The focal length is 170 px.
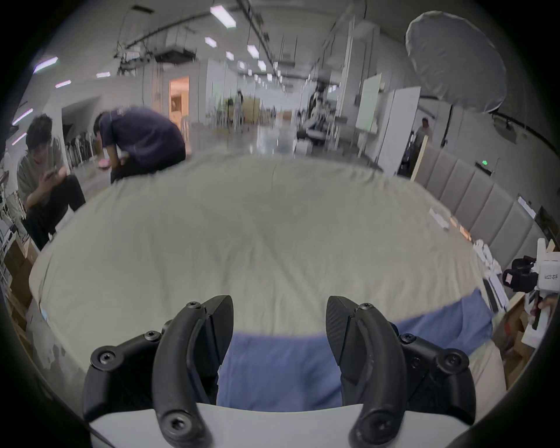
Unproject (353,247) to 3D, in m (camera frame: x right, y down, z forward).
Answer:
(0.186, 0.058, 0.394)

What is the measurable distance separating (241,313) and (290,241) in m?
0.20

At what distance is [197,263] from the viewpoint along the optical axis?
308 mm

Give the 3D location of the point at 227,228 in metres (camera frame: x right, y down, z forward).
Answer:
(-0.132, 0.010, 0.401)

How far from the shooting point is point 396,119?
221.8cm

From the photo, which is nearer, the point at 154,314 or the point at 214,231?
the point at 154,314

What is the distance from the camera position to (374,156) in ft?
10.63

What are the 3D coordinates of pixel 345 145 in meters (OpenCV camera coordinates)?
(1.968, -2.402, 4.435)

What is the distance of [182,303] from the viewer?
9.30 inches

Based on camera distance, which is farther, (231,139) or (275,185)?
(231,139)

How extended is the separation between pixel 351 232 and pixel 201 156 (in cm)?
90.3

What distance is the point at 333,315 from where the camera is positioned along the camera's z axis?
10.0 cm

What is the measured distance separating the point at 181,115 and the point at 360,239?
7650 mm

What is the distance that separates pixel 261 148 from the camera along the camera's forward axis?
307.6 centimetres

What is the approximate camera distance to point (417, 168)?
0.96 m

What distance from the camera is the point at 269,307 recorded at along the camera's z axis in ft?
0.84

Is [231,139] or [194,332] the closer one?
[194,332]

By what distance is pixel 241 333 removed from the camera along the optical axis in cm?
21.5

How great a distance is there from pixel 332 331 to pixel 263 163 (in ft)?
2.69

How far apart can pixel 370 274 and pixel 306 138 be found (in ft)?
12.74

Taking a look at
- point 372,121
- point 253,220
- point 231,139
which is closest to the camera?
point 253,220

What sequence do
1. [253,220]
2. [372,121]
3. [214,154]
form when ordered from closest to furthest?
[253,220] → [214,154] → [372,121]

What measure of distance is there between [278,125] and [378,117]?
4.05m
